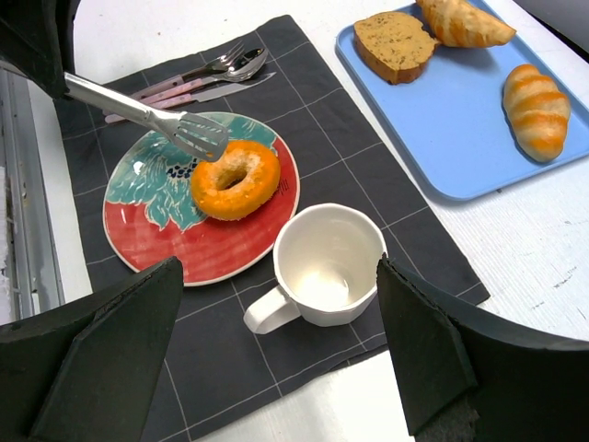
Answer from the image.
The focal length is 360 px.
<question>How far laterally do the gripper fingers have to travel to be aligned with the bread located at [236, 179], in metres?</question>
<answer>0.058 metres left.</answer>
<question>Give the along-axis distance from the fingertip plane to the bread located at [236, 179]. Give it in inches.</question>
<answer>Roughly 8.0 inches.</answer>
